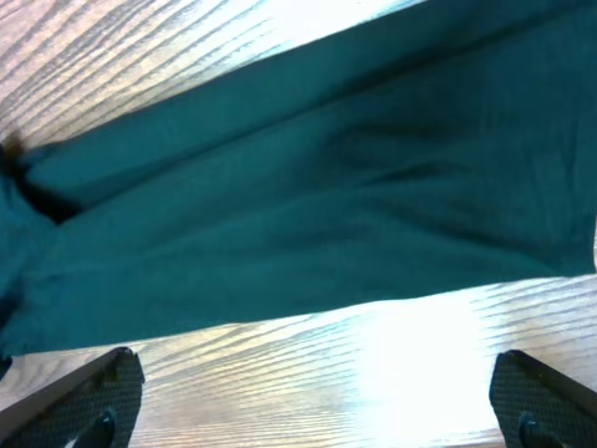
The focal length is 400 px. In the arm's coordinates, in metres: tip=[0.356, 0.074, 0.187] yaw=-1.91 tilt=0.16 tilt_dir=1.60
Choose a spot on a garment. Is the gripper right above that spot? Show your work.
Garment: at (373, 169)
Where the gripper would land: (362, 139)
Offset right in the picture ~ 0.008 m
Offset up in the picture ~ -0.020 m
Picture right, in the arm's axes = (cos(yaw), sin(yaw)) = (cos(-1.91), sin(-1.91)) = (-0.333, -0.943)
Picture up, in the arm's axes = (-sin(yaw), cos(yaw)) = (0.943, -0.333)
Move = offset right * picture right + offset up * picture up = 0.008 * (-0.333, -0.943) + (-0.020) * (0.943, -0.333) = (-0.022, -0.001) m
Target = tip + move = (0.356, 0.074) + (-0.022, -0.001) = (0.334, 0.073) m
Distance to move = sqrt((-0.022)**2 + (-0.001)**2) = 0.022 m
Lined up (within 0.02 m)? 0.022 >= 0.02, so no
